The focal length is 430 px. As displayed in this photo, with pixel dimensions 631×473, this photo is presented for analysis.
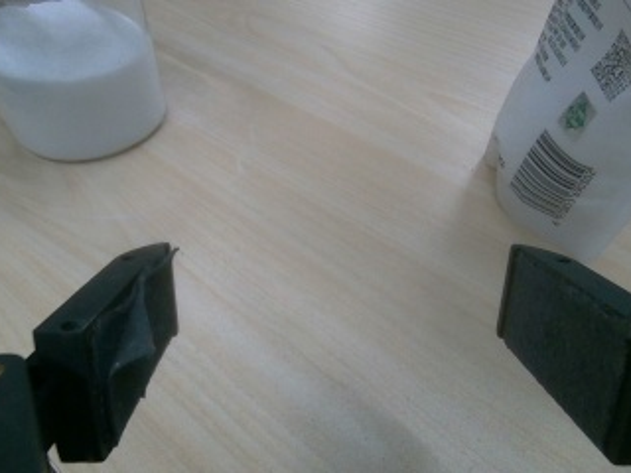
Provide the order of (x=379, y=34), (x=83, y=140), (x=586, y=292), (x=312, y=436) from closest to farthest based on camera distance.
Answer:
(x=586, y=292) → (x=312, y=436) → (x=83, y=140) → (x=379, y=34)

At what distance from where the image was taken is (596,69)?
0.147 m

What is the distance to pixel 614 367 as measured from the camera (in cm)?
6.9

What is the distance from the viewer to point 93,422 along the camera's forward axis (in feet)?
0.197

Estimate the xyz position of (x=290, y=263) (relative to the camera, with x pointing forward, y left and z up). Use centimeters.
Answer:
(17.5, 1.0, -1.1)

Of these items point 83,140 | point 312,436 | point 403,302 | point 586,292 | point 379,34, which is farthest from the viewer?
point 379,34

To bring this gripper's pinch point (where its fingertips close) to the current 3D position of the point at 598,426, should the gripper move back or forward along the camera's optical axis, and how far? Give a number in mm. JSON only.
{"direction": "back", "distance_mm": 39}

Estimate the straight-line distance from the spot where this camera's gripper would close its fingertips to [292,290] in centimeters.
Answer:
5.7

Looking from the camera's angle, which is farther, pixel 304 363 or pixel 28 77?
pixel 28 77

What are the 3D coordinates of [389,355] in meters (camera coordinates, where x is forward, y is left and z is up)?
(0.151, -0.026, -0.042)

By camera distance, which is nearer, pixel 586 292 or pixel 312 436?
pixel 586 292

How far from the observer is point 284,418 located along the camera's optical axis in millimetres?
136

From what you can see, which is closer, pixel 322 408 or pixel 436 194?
pixel 322 408

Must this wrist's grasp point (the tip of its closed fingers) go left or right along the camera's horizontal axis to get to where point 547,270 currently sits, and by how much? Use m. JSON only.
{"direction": "right", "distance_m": 0.041}

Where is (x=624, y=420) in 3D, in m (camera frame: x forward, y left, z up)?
(0.069, -0.048, -0.029)

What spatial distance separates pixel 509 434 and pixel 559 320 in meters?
0.073

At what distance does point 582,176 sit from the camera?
0.508 ft

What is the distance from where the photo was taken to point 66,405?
0.193 ft

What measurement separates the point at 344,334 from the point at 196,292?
2.30 inches

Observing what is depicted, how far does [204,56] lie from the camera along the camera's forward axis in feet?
0.911

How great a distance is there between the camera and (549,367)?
3.35 inches

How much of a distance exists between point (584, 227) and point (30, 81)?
233 mm

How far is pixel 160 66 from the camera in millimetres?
266

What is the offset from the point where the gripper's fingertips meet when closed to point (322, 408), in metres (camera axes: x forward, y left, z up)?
(0.026, 0.002, -0.049)

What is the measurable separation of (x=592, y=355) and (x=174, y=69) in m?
0.265

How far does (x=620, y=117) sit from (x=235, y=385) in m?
0.149
